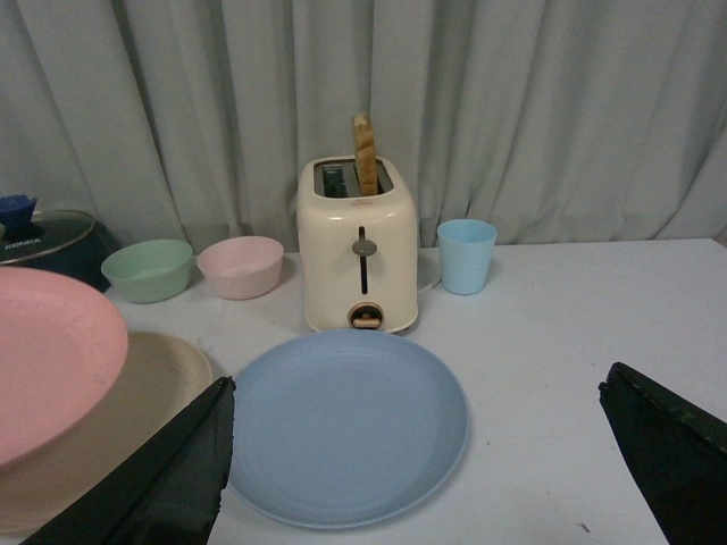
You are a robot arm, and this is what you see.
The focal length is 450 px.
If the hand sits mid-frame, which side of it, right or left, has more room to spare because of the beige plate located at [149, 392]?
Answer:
Right.
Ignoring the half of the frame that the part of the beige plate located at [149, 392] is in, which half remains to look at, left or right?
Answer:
Right.
